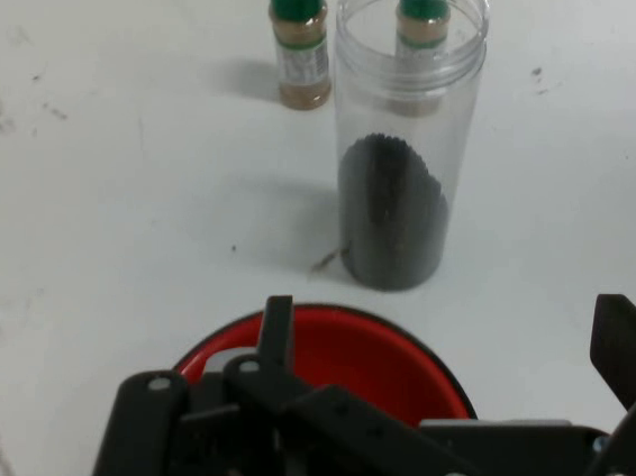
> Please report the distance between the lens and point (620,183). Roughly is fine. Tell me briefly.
Depth: 0.44 m.
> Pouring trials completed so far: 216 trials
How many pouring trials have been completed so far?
216 trials
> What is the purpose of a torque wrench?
A torque wrench is used to tighten a fastener to a specified torque.
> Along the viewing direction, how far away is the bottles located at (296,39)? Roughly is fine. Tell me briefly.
It's 0.44 m away.
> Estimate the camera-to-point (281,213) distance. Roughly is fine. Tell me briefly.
Around 0.44 m.
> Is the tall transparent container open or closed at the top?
The tall transparent container is open at the top.
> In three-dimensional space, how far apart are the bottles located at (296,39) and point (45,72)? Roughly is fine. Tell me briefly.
~0.21 m
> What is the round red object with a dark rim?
A red bowl
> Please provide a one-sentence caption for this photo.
A robotic gripper is positioned over a white surface holding a red bowl, a clear jar of dark granules, and small green-capped bottles.
